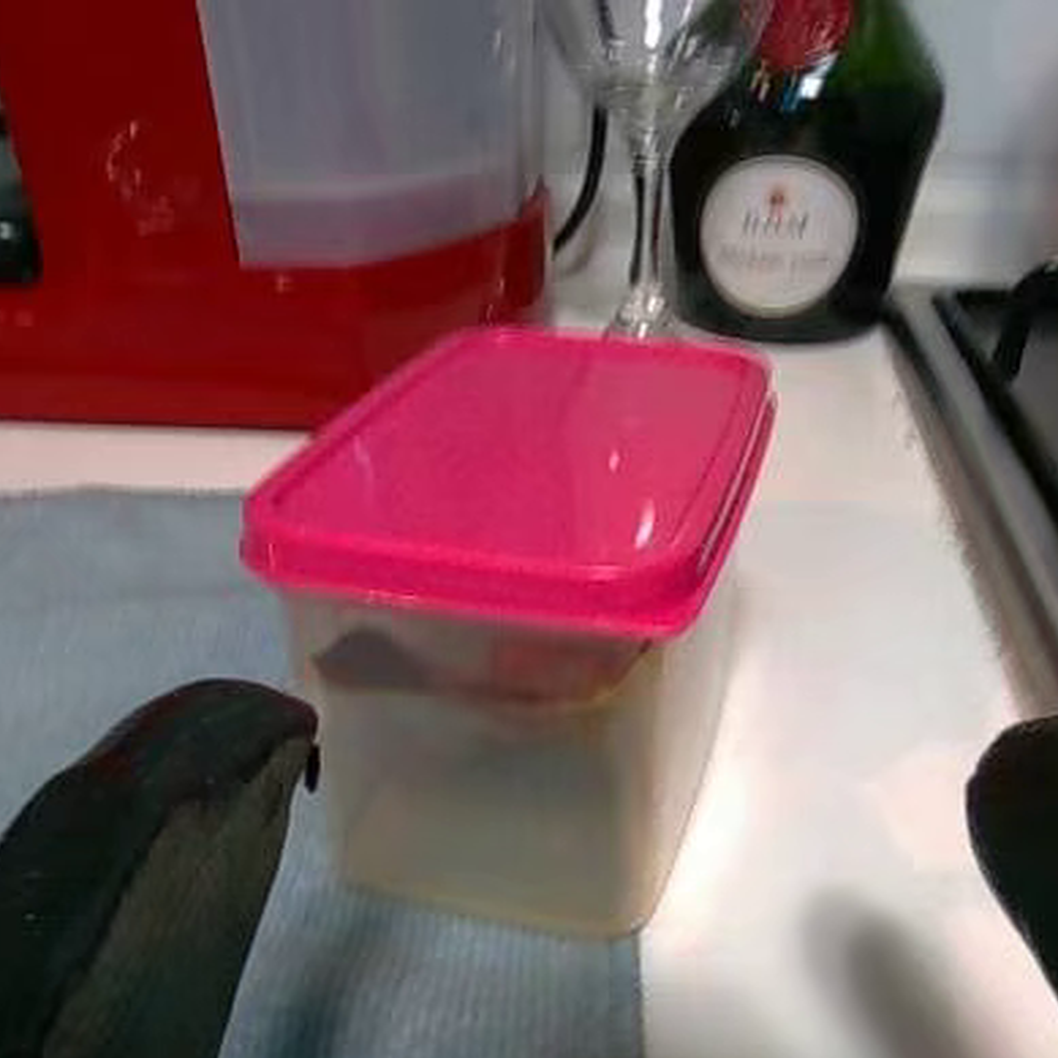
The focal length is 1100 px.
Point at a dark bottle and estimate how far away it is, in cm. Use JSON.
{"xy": [798, 169], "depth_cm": 38.4}
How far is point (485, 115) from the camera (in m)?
0.336
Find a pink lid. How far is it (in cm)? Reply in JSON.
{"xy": [531, 477], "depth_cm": 15.6}
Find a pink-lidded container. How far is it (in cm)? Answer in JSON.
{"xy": [496, 545], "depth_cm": 13.9}
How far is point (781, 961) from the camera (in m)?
0.168
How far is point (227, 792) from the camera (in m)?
0.082
